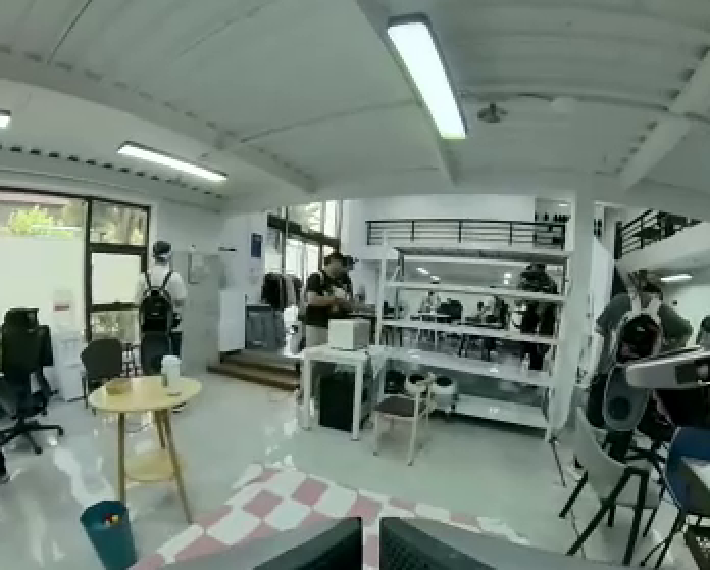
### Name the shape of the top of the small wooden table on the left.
Round

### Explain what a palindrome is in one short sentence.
A palindrome is a word or phrase that reads the same forwards and backwards, such as "level".

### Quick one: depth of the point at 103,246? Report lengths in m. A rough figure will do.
4.2 meters.

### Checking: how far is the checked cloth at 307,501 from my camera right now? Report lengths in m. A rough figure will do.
Estimated at 0.6 meters.

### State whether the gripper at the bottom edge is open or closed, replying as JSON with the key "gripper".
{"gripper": "closed"}

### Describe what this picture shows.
A wide-angle view of a bright, white-walled workspace with several people, a round wooden table, chairs, a white shelving unit and a pink-and-white checked surface in front of the gripper.

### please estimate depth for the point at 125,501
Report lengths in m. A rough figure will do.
Estimated at 1.3 meters.

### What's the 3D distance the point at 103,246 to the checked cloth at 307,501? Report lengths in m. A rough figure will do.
My estimate is 5.4 meters.

